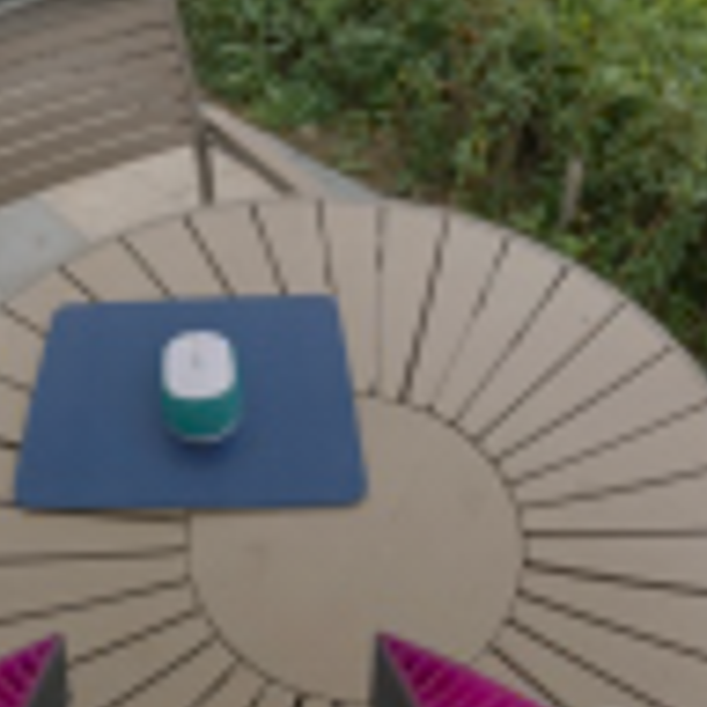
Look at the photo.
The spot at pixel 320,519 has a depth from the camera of 0.442 m.
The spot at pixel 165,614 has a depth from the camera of 0.377 m.
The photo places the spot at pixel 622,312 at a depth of 0.640 m.
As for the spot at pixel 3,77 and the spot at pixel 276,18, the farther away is the spot at pixel 276,18.
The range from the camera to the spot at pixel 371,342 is 0.563 m.
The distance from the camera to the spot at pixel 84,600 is 0.373 m.
